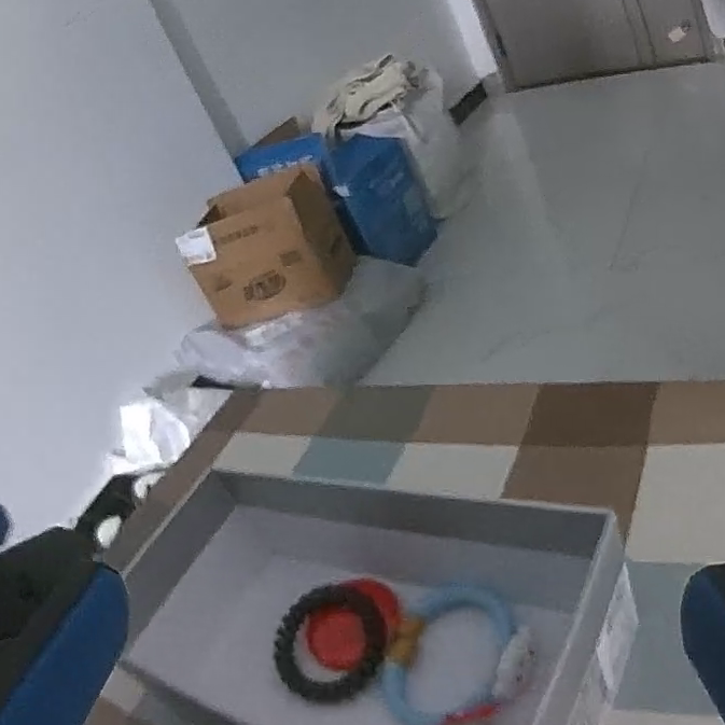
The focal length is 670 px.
[request] Is the box at (267, 251) wider than a width of 5.2 in? (Y/N)
[reply] Y
[request] Starting from the box at (267, 251), which way in the image do you go to reach the red disc: up or down?
[reply] down
[request] Moving the red disc so it sits at the box at (267, 251): farther from the camera, or closer to the camera?
[reply] farther
